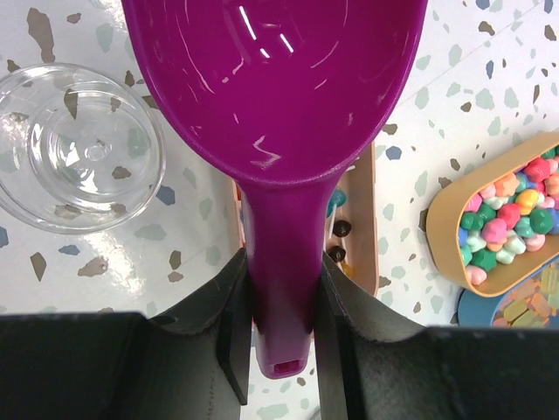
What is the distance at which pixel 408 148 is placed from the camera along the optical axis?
0.297 metres

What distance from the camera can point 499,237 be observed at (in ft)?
0.992

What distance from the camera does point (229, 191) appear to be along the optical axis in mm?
251

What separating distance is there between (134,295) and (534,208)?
1.148ft

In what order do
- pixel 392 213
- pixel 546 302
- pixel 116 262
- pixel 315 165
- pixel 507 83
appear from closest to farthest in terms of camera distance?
pixel 315 165 < pixel 116 262 < pixel 392 213 < pixel 507 83 < pixel 546 302

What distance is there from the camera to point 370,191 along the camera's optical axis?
9.63 inches

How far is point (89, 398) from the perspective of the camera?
0.098 feet

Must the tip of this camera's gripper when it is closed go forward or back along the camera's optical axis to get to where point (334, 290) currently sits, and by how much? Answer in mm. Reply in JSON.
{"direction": "back", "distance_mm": 52}

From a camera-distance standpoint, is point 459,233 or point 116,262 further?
point 459,233

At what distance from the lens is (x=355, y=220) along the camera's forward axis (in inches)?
10.60

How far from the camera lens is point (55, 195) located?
0.216 metres

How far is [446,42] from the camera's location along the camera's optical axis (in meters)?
0.293

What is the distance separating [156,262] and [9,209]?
3.68 inches

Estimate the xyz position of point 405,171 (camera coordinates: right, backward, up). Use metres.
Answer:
(0.104, -0.299, 0.039)

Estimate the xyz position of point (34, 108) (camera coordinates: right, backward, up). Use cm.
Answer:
(-15.3, -20.6, 6.4)

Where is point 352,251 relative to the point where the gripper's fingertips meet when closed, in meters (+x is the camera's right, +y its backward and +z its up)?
(0.055, -0.129, -0.011)

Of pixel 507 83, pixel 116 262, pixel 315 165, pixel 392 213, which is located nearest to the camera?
pixel 315 165

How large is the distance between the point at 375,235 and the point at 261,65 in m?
0.183

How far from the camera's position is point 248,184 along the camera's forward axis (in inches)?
3.14

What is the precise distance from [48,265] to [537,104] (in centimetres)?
44.5

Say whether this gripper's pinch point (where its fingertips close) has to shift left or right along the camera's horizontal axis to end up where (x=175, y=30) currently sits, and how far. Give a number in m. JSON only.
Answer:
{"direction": "left", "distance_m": 0.024}

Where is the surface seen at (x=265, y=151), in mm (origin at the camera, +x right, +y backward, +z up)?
(-5, -83, 15)

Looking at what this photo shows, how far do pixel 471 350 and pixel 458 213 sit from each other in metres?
0.270

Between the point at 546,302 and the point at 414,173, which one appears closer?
the point at 414,173

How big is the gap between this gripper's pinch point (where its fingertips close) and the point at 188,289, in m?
0.131

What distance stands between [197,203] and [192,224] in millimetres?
16

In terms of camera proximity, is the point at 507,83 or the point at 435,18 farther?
the point at 507,83
